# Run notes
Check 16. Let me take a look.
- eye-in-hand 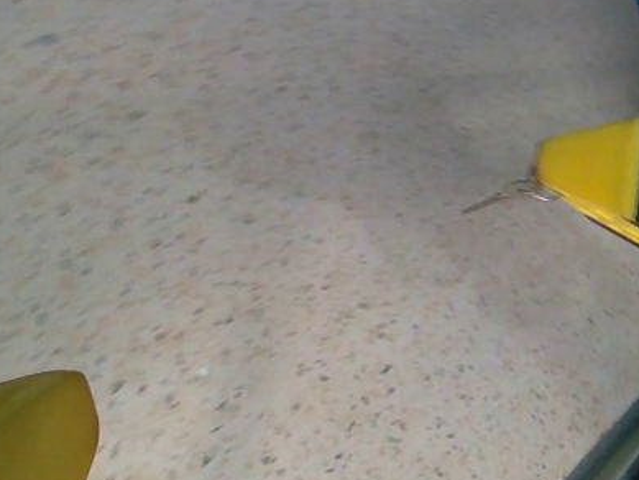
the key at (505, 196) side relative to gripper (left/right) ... Right.
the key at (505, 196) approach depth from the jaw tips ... 265 mm.
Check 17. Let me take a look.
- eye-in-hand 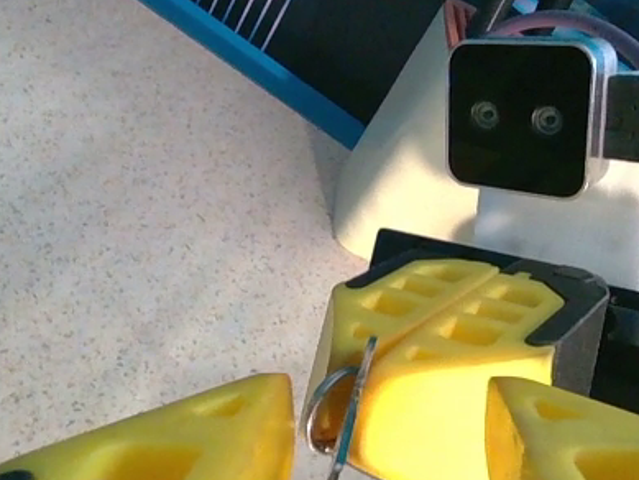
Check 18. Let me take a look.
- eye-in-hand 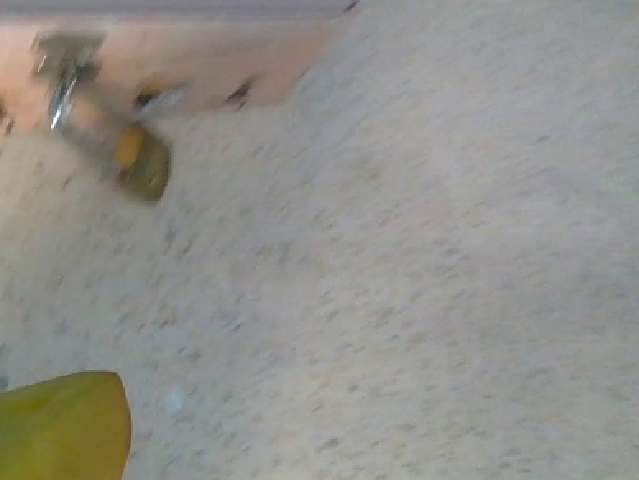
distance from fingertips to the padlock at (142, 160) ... 211 mm.
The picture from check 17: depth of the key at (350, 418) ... 101 mm.
